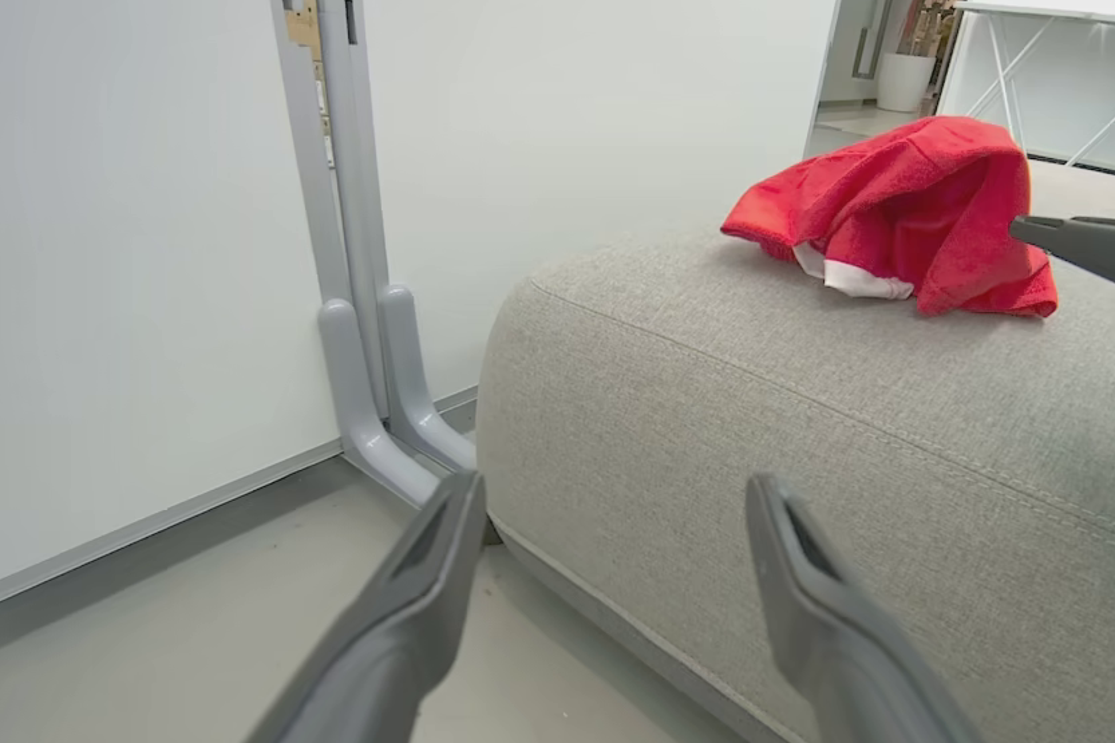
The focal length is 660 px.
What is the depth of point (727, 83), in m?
1.02
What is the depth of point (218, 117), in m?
0.53
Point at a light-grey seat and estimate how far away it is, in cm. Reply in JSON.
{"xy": [1080, 509], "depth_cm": 30.1}
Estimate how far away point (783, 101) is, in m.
1.16
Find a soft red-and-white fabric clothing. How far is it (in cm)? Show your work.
Location: (890, 212)
Edge pixels: (888, 296), (892, 132)
Span in pixels = sqrt((892 - 888)**2 + (296 - 132)**2) = 164 px
Physical span ~ 9.5 cm
Depth = focal length * physical span / span in pixels = 660 * 9.5 / 164 = 38.2 cm
